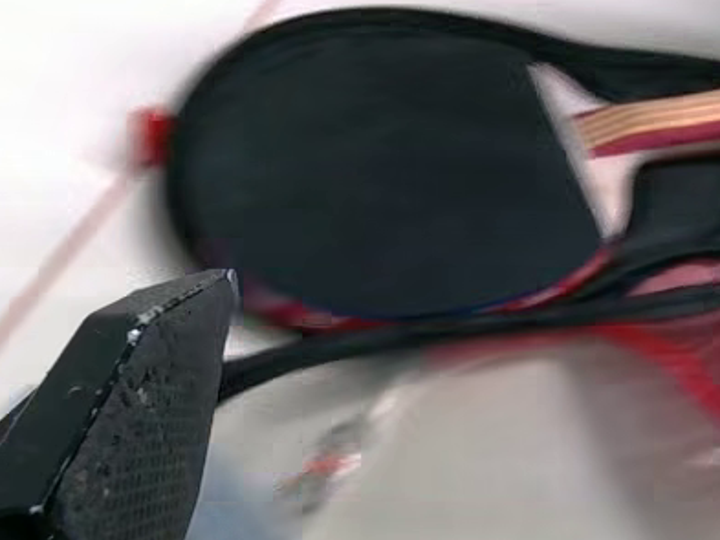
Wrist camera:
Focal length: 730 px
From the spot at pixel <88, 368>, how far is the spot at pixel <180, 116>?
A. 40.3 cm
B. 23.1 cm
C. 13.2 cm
B. 23.1 cm
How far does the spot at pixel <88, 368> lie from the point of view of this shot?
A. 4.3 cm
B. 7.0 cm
B. 7.0 cm
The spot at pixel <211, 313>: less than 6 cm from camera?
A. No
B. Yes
A. No
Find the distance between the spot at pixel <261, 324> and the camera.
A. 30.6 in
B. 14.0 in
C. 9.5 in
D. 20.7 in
C. 9.5 in
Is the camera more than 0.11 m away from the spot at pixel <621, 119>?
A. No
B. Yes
B. Yes
